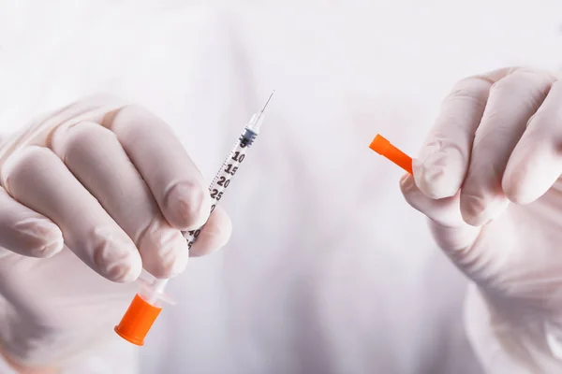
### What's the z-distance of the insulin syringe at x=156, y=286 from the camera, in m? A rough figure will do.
0.29 metres.

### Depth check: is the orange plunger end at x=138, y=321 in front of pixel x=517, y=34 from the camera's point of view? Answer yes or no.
Yes.

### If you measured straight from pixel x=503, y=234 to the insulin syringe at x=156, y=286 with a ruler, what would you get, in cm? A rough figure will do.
14 centimetres.

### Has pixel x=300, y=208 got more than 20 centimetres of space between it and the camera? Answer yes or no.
Yes.

